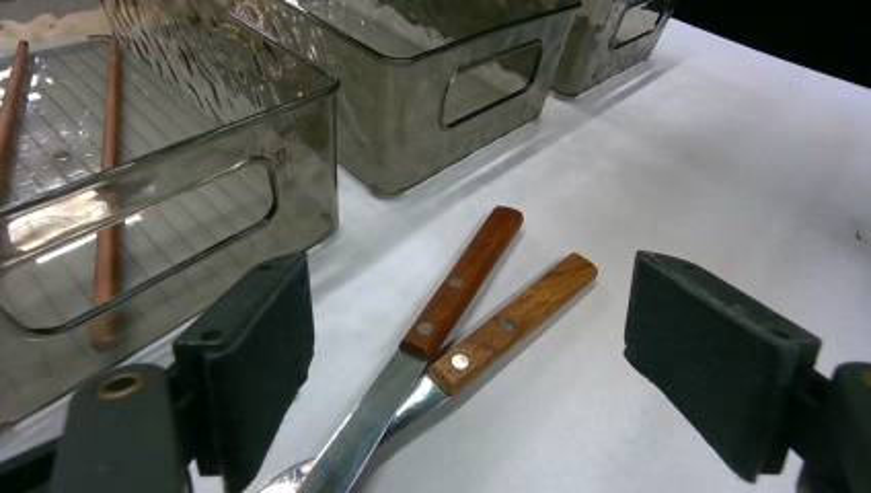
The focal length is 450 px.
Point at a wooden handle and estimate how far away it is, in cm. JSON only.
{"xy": [430, 329], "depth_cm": 17.0}
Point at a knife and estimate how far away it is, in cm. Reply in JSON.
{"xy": [339, 463], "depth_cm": 13.9}
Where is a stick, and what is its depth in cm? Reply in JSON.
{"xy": [103, 331], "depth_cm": 14.3}
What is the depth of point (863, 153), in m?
0.337
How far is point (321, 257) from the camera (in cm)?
20.4
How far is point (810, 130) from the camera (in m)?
0.353
